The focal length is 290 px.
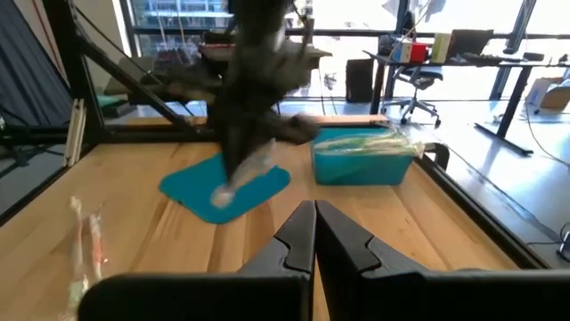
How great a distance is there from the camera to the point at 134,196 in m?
0.49

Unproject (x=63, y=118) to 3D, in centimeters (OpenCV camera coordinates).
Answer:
(-221.1, -40.6, 277.7)

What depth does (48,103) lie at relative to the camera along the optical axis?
2.63 meters

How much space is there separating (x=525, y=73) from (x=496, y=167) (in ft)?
2.94

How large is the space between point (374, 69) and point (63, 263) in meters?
3.32

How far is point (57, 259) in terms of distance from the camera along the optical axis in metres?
0.37

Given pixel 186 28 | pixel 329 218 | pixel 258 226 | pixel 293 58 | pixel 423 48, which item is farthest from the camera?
pixel 186 28

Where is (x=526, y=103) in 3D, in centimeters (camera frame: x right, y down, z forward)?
(288.8, -68.6, 349.9)

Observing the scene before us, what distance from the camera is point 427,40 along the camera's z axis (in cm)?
220.4

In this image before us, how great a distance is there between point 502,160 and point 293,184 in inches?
106.87

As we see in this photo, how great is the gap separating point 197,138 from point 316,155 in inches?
12.95

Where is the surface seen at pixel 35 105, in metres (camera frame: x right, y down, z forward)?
(-2.243, -0.475, 2.503)

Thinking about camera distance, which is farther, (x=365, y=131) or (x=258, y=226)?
(x=365, y=131)

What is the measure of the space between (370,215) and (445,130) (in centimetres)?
307.5

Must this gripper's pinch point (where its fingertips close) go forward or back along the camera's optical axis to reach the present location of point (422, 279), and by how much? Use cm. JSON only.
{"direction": "back", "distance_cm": 7.4}

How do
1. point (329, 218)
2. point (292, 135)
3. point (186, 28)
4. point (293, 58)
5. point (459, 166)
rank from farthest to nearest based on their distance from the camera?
point (186, 28) → point (459, 166) → point (292, 135) → point (293, 58) → point (329, 218)

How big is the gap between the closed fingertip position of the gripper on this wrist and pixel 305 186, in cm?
43.1

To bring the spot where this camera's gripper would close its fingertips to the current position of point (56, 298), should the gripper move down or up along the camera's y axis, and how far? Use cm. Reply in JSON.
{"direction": "down", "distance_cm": 13.7}

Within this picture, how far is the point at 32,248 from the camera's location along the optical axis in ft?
1.26

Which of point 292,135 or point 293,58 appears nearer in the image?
point 293,58

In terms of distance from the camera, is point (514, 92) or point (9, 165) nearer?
point (9, 165)

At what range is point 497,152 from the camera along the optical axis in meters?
2.66

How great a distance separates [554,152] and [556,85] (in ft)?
4.43

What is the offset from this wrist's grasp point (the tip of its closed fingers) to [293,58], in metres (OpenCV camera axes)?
(-0.008, -0.114, 0.162)

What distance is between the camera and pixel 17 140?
670 mm

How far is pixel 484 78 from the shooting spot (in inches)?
141.08

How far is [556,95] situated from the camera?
3.43 meters
